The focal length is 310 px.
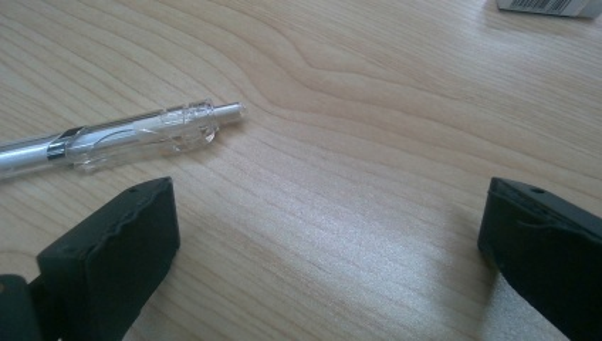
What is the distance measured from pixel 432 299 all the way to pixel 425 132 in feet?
0.19

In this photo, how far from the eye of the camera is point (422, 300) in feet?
0.29

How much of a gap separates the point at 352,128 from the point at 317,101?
0.71 inches

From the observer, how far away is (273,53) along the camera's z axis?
0.437 feet

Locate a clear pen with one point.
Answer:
(121, 138)

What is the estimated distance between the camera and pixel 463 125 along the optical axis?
0.381ft

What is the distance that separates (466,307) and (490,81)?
90 millimetres

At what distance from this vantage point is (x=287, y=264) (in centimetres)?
9.4

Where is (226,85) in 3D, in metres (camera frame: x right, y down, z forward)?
(-0.030, -0.034, 0.125)

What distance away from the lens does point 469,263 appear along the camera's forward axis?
3.69 inches

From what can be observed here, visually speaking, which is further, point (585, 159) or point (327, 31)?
point (327, 31)

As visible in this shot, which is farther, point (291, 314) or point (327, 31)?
point (327, 31)

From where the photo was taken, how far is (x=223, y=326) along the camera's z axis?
0.282ft

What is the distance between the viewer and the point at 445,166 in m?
0.11

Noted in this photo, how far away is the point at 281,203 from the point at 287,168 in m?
0.01

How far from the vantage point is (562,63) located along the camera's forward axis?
0.13 meters

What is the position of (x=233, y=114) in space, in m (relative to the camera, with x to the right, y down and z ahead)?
(-0.024, -0.020, 0.111)

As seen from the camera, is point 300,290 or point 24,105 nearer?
point 300,290
